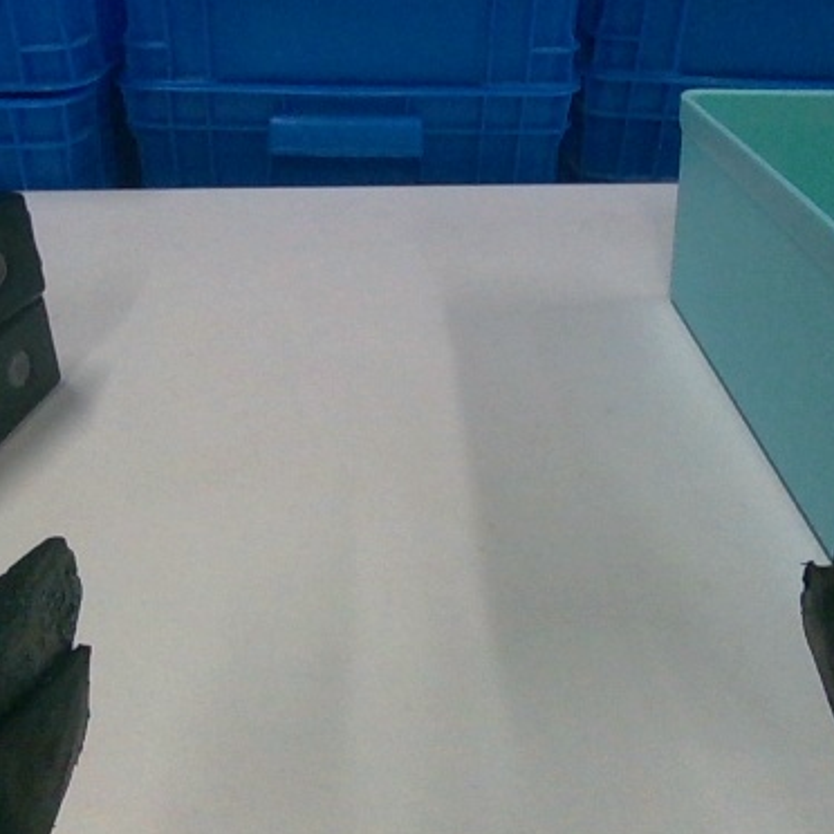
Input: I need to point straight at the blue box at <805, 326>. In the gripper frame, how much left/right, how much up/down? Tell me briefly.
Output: The gripper should go 132 mm right and 75 mm down.
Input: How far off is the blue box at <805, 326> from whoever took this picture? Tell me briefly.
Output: Its depth is about 296 mm.
